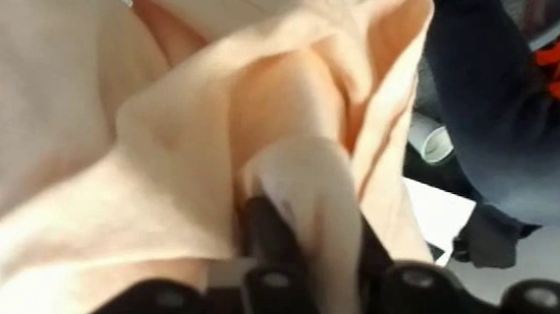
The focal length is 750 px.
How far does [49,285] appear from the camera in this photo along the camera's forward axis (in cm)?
16.4

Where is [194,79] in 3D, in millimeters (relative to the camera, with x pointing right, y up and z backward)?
(-20, 18, -172)

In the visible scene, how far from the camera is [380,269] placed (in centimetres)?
14.0

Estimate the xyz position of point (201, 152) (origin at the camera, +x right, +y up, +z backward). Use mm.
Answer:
(-18, 1, -172)

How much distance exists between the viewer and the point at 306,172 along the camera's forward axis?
0.518 feet

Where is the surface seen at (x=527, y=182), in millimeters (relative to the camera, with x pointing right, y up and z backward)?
(275, -28, -895)

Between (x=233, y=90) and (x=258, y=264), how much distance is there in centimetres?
5.2

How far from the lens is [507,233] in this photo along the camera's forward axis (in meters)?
1.77

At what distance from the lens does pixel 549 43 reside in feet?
4.82

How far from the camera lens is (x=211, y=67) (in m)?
0.17

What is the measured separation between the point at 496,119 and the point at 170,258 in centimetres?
79.1

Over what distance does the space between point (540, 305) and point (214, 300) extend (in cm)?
5.2

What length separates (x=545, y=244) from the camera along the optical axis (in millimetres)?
1725

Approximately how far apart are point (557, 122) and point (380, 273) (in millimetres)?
790

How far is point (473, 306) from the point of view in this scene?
0.423 ft

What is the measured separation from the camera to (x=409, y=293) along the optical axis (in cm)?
12.9

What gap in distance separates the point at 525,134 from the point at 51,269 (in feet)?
2.60

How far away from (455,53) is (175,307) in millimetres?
888
